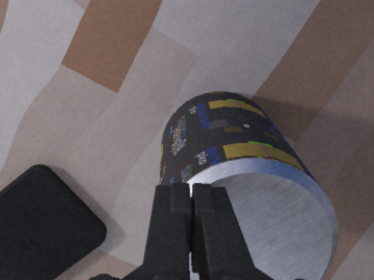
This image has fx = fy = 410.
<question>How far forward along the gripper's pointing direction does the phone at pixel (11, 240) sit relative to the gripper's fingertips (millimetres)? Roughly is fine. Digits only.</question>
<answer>113</answer>
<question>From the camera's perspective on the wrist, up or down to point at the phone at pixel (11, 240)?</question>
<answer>down</answer>
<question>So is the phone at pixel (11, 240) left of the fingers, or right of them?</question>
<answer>left</answer>
